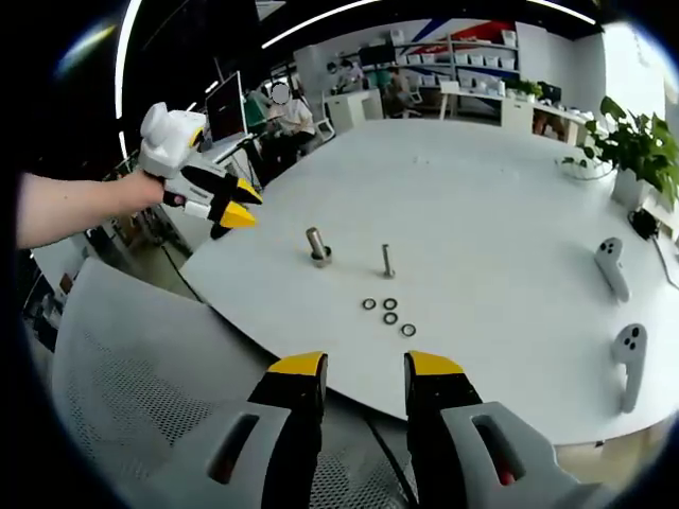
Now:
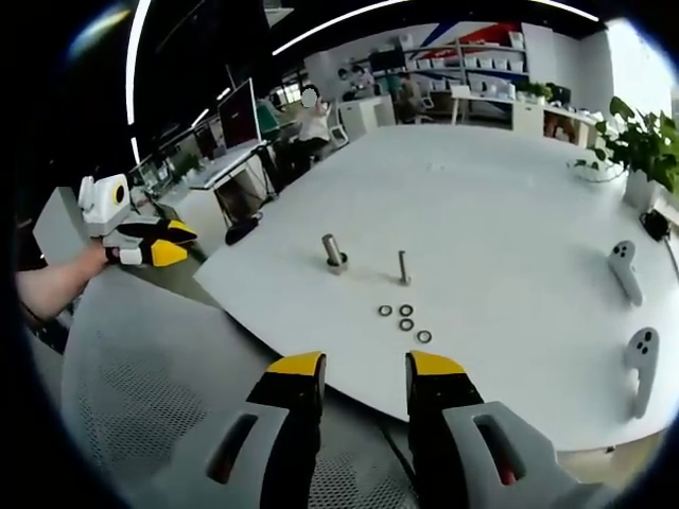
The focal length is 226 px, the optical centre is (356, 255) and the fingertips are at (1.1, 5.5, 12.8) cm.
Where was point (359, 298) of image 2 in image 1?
[342, 292]
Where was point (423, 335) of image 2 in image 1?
[407, 328]
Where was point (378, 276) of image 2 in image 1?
[362, 269]
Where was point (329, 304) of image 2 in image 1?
[314, 298]
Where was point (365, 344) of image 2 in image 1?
[350, 338]
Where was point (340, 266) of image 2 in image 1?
[323, 260]
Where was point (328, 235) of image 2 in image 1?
[312, 229]
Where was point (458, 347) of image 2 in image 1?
[444, 341]
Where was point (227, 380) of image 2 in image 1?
[215, 376]
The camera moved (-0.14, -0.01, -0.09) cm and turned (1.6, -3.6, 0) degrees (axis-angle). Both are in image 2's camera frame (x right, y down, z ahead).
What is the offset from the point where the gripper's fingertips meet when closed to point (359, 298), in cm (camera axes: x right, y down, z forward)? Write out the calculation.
Same point in image 1: (342, 292)
Lens distortion: small
Without the rotation = (342, 292) rotated by (-1.6, 3.6, 0) degrees = (356, 298)
Shift in x = 356 - 359 = -3 px, too small to triangulate
Depth ~ 32.5 cm
Right of the camera = (x - centre x) * depth / focal length = (359 - 356) * 32.5 / 226 = 0.4 cm
Down from the camera = (y - centre y) * depth / focal length = (298 - 255) * 32.5 / 226 = 6.2 cm
From the fingertips = (right, down, depth) - fingertips = (0.4, 6.2, 32.5) - (1.1, 5.5, 12.8) = (-0.7, 0.7, 19.7) cm
Between the fingers? no
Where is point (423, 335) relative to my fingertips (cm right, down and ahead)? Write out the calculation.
Same point in image 1: (407, 328)
Lens distortion: small
Without the rotation = (407, 328) rotated by (-1.6, 3.6, 0) degrees = (423, 336)
Shift in y = 336 - 335 = 1 px, too small to triangulate
Depth ~ 25.6 cm
Right of the camera ~ 8.2 cm
Down from the camera ~ 9.9 cm
From the fingertips = (right, down, depth) - fingertips = (8.2, 9.9, 25.6) - (1.1, 5.5, 12.8) = (7.1, 4.4, 12.8) cm
Between the fingers? no
